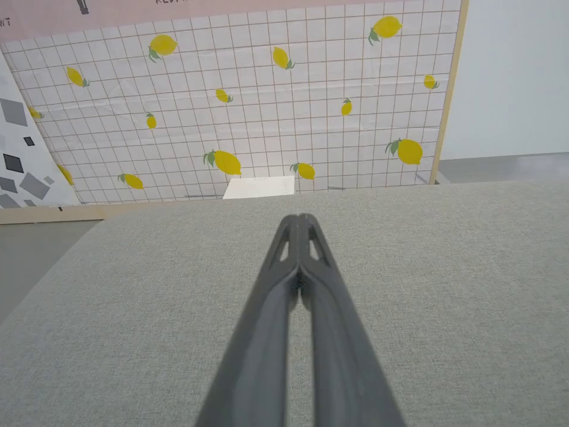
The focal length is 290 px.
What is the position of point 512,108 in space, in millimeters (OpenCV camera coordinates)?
(831, -381, 1003)

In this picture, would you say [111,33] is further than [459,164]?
No

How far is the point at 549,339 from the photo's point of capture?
0.221 meters

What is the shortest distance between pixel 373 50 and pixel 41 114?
3.358 feet

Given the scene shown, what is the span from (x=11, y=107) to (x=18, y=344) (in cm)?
95.1

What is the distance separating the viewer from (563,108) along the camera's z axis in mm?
994

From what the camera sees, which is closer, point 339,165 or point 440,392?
point 440,392

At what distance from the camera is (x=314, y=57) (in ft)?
2.536

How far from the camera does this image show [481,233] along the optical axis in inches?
13.00

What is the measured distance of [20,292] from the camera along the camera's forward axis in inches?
34.23

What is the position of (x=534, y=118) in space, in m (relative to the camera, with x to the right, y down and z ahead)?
(0.931, -0.352, 1.021)

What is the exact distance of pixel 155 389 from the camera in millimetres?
228

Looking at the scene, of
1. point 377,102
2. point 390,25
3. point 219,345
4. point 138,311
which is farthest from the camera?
point 377,102

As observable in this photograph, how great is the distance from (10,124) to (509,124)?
1.737m

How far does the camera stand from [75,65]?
0.801m

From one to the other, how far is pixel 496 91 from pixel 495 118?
0.102 m

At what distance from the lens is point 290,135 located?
2.970ft

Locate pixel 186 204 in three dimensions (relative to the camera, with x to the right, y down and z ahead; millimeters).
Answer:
(-160, -15, 475)

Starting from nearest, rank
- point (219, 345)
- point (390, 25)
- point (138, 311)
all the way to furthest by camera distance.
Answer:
1. point (219, 345)
2. point (138, 311)
3. point (390, 25)

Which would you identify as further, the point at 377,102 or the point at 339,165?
the point at 339,165

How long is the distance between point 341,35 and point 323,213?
589mm

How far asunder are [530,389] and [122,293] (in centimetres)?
37.0

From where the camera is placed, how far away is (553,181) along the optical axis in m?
0.431
